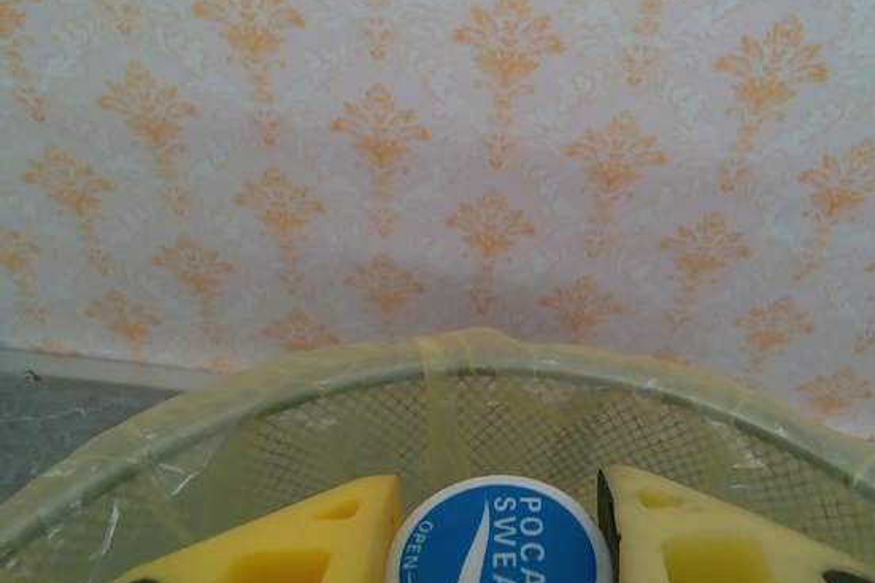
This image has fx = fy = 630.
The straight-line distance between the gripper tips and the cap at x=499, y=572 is 2.1cm.
